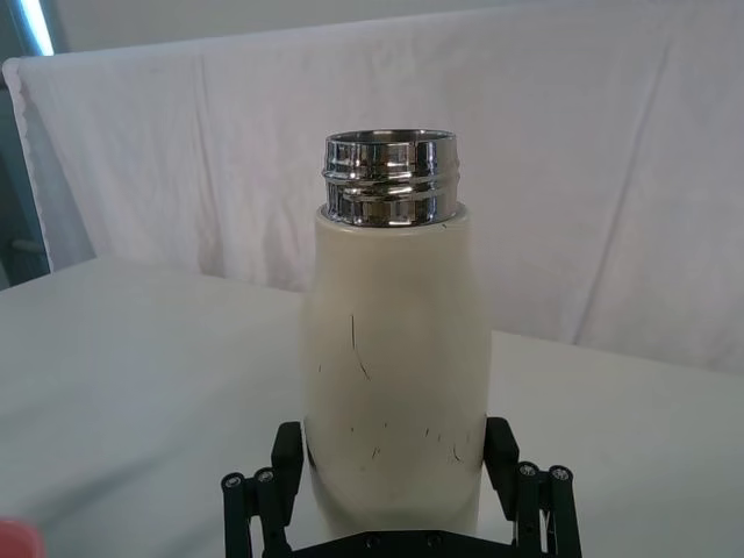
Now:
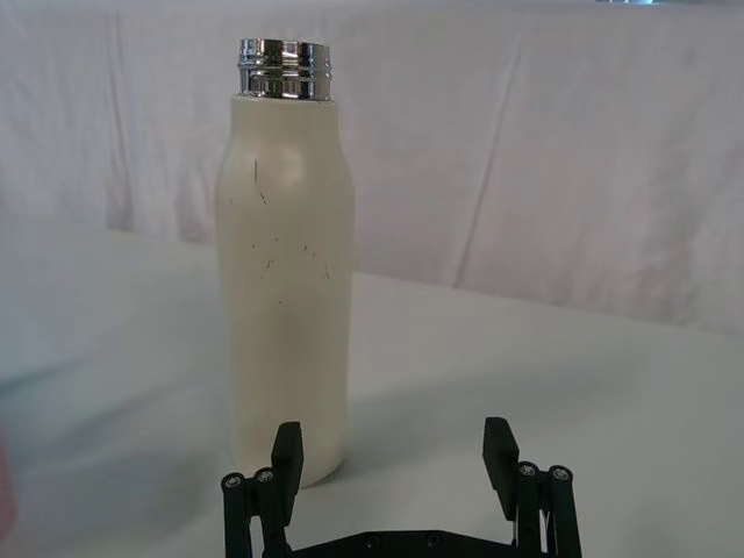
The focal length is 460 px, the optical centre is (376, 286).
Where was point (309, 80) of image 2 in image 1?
[429, 196]
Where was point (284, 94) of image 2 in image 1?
[391, 222]
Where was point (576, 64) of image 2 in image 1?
out of view
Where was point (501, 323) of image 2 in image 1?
[649, 401]
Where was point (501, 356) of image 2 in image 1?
[658, 458]
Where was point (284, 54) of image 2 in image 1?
[390, 164]
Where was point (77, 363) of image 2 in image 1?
[161, 458]
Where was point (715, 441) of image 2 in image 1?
out of view
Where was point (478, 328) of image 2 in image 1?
[619, 410]
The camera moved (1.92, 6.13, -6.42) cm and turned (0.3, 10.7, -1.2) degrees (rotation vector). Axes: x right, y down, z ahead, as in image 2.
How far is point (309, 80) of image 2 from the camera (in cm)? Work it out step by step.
Same point in image 1: (429, 196)
Lens distortion: small
With the camera's turn undone = (429, 196) rotated by (-0.3, -10.7, 1.2) degrees = (345, 199)
Parallax in y = 199 − 80 = 119 px
Pixels from centre = 199 − 286 = -87 px
Depth = (focal length × move down − pixels from centre × move ahead) ÷ parallax = (460 × 6.13 − (-87) × (-6.42)) ÷ 119 = (2819.8 − 558.54) ÷ 119 = 2261.26 ÷ 119 = 19.0 cm
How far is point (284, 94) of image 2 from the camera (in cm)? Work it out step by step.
Same point in image 1: (391, 222)
Lens distortion: small
With the camera's turn undone = (391, 222) rotated by (-0.3, -10.7, 1.2) degrees = (306, 223)
Parallax in y = 223 − 94 = 129 px
Pixels from centre = 223 − 286 = -63 px
Depth = (focal length × move down − pixels from centre × move ahead) ÷ parallax = (460 × 6.13 − (-63) × (-6.42)) ÷ 129 = (2819.8 − 404.46) ÷ 129 = 2415.34 ÷ 129 = 18.7 cm
